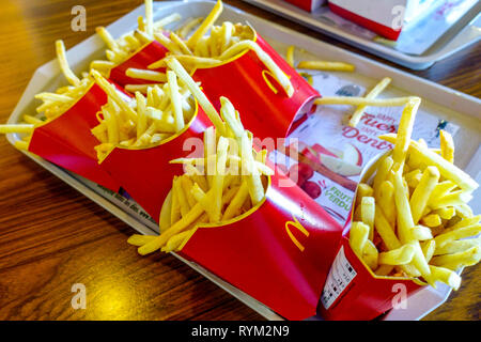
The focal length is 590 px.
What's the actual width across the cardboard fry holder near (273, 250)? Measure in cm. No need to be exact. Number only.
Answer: 11
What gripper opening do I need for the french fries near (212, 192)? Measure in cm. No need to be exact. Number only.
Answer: 11
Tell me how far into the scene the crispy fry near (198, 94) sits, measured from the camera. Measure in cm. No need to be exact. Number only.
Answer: 42
